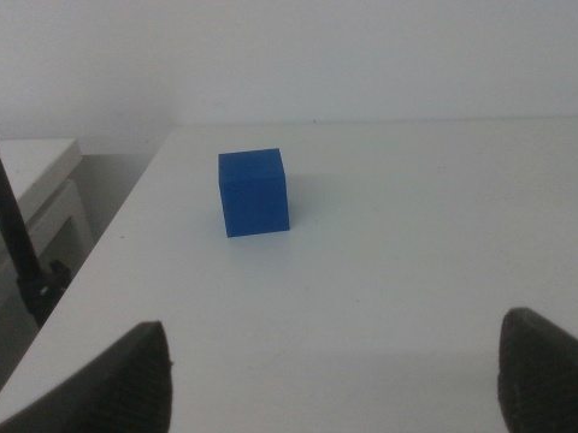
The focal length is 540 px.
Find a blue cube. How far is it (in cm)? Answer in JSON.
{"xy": [253, 179], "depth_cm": 42.1}
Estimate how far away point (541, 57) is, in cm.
59.9
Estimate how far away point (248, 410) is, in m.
0.30
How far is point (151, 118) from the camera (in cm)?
66.2
